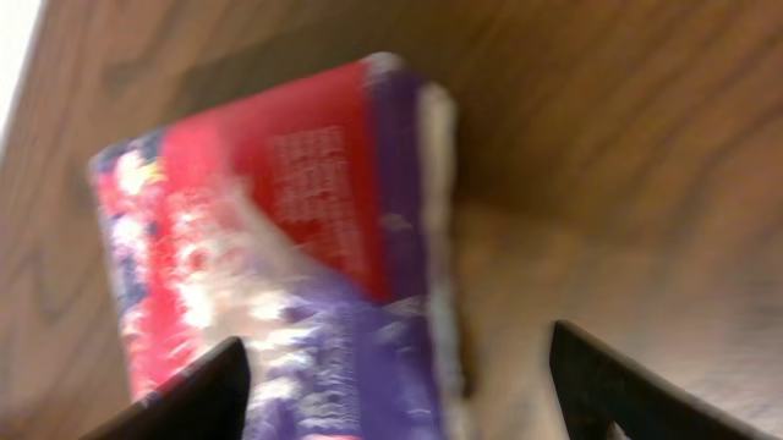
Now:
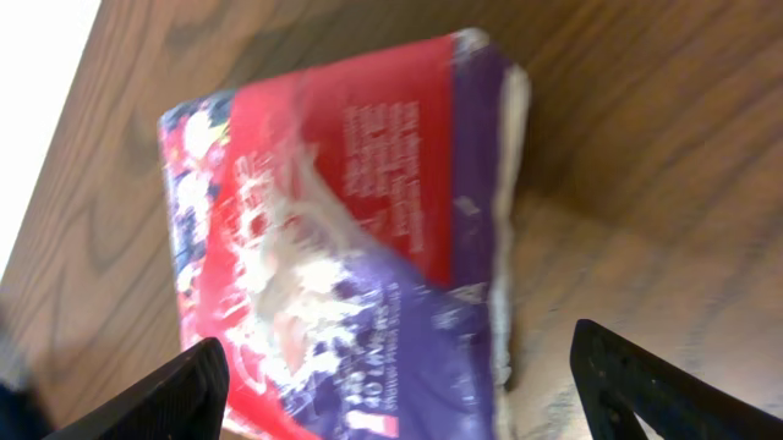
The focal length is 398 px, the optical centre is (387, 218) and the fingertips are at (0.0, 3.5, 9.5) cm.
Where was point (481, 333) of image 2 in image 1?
[421, 345]
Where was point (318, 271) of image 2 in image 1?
[263, 299]
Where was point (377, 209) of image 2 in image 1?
[312, 232]
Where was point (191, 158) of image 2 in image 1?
[124, 198]
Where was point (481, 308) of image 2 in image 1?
[419, 320]
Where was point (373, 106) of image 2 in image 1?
[296, 134]
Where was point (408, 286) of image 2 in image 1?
[354, 304]
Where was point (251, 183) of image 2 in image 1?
[186, 219]
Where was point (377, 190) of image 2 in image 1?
[309, 214]
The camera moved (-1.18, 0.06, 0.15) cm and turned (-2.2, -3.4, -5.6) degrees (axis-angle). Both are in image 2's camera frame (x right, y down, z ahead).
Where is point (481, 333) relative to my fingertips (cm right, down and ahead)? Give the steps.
Match in image 1: (421, 345)
Lens distortion: small
Without the rotation = (421, 345) rotated by (2.2, 3.4, 5.6) degrees = (433, 333)
Shift in x = 433 - 481 = -48 px
Pixels from centre = 433 - 387 = 46 px
Depth = (focal length * move right - pixels from centre * move ahead) / shift = (398 * (-1.18) - 46 * 0.15) / (-48) = (-469.64 - 6.9) / (-48) = -476.54 / (-48) = 9.9 cm
Right of the camera = (x - centre x) * depth / focal length = (481 - 387) * 9.9 / 398 = 2.3 cm
Down from the camera = (y - centre y) * depth / focal length = (333 - 218) * 9.9 / 398 = 2.9 cm
From the fingertips = (right, down, depth) - fingertips = (2.3, 2.9, 9.9) - (0.0, 3.5, 9.5) = (2.3, -0.6, 0.4) cm
If I closed now, would that point be between the fingertips? maybe
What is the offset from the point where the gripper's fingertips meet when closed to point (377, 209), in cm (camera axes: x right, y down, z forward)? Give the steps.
Match in image 1: (312, 232)
Lens distortion: small
Without the rotation = (312, 232) rotated by (2.2, 3.4, 5.6) degrees = (336, 211)
Shift in x = 336 - 377 = -41 px
Pixels from centre = 336 - 387 = -51 px
Depth = (focal length * move right - pixels from centre * move ahead) / shift = (398 * (-1.18) - (-51) * 0.15) / (-41) = (-469.64 - (-7.65)) / (-41) = -461.99 / (-41) = 11.3 cm
Right of the camera = (x - centre x) * depth / focal length = (377 - 387) * 11.3 / 398 = -0.3 cm
Down from the camera = (y - centre y) * depth / focal length = (209 - 218) * 11.3 / 398 = -0.3 cm
From the fingertips = (right, down, depth) - fingertips = (-0.3, -0.3, 11.3) - (0.0, 3.5, 9.5) = (-0.3, -3.8, 1.8) cm
If I closed now, would that point be between the fingertips? no
